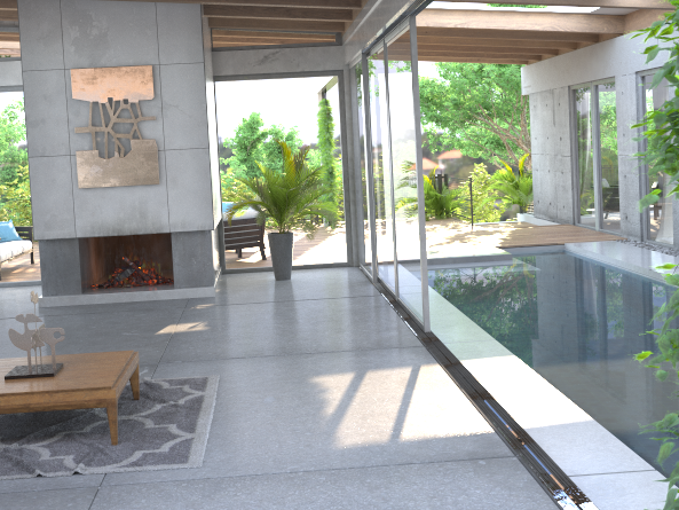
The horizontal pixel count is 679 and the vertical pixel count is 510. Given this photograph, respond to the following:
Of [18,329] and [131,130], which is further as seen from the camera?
[131,130]

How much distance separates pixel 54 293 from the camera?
1171 centimetres

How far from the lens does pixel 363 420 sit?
620 cm

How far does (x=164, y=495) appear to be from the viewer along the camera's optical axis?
5020mm

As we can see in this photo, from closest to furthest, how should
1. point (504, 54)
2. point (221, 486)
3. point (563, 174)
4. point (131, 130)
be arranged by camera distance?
point (221, 486) < point (131, 130) < point (563, 174) < point (504, 54)

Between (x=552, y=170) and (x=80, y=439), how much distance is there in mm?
14534

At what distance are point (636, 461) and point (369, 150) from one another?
7.22 meters

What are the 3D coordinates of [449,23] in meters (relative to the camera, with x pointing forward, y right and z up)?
(15.01, 1.64, 3.45)

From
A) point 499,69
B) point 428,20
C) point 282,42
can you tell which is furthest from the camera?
point 499,69

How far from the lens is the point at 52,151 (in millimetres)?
11410

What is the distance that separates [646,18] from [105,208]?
808cm

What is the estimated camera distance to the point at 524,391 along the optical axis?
6.70 m

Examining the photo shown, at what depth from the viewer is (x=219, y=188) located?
44.3 feet

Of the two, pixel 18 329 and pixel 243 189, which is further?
pixel 243 189

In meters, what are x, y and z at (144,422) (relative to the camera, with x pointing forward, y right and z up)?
(6.35, -1.21, -1.04)

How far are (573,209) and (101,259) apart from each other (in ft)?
28.9

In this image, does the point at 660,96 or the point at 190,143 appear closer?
the point at 190,143

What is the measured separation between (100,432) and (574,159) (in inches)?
524

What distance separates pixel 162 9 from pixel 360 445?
7.14m

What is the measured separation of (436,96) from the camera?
22.8m

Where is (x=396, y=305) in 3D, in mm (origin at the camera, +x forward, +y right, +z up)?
(10385, 582, -510)

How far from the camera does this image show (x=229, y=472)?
17.5 feet

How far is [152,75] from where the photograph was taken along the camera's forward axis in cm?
1137
